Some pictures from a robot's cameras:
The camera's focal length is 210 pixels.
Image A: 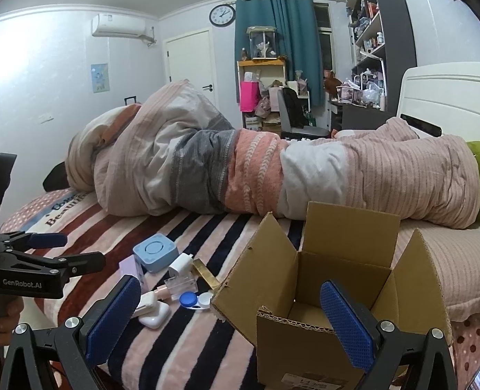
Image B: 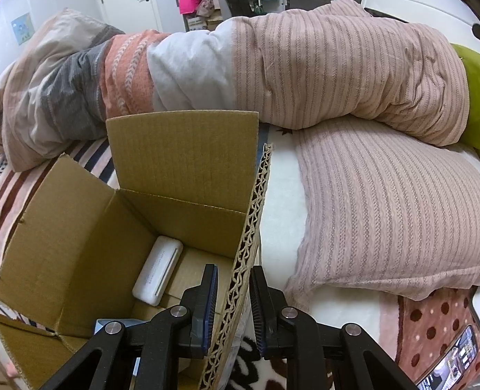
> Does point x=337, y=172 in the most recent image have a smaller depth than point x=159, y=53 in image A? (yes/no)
yes
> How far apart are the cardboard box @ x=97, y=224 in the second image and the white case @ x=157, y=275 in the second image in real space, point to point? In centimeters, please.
9.1 cm
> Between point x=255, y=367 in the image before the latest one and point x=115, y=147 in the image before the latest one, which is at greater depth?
point x=115, y=147 in the image before the latest one
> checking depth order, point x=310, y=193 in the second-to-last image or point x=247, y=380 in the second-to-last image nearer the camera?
point x=247, y=380 in the second-to-last image
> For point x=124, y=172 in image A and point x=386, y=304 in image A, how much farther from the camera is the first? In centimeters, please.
27.2 cm
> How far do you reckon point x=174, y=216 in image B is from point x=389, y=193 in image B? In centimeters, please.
20.9 cm
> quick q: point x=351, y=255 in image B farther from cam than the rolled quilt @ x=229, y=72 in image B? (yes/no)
no
